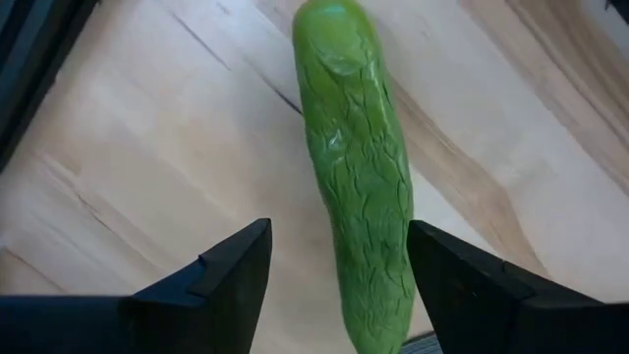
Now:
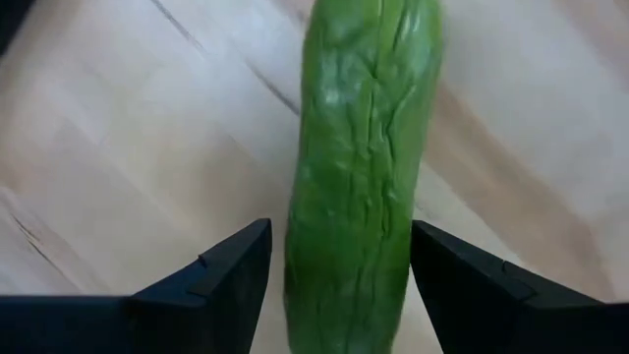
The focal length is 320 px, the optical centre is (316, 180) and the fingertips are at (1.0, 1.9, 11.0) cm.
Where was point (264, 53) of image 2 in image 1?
[264, 58]
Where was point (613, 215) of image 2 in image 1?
[523, 182]
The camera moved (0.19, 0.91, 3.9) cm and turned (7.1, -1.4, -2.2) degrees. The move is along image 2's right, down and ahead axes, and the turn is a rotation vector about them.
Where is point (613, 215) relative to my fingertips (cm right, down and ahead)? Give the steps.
Same point in image 1: (523, 182)
Lens distortion: small
With the camera's turn undone = (523, 182) rotated by (-7.1, 1.4, 2.2) degrees = (535, 231)
Parallax in x = 535 − 613 = -78 px
Pixels from centre = 535 − 316 = 219 px
Depth = (focal length × move right − pixels from centre × move ahead) / parallax = (320 × 0.19 − 219 × 3.9) / (-78) = (60.8 − 854.1) / (-78) = -793.3 / (-78) = 10.2 cm
Right of the camera ≈ 9.6 cm
Down from the camera ≈ 1.2 cm
From the fingertips = (right, down, depth) − fingertips = (9.6, 1.2, 10.2) − (1.0, 1.9, 11.0) = (8.6, -0.7, -0.8) cm
Between the fingers? no
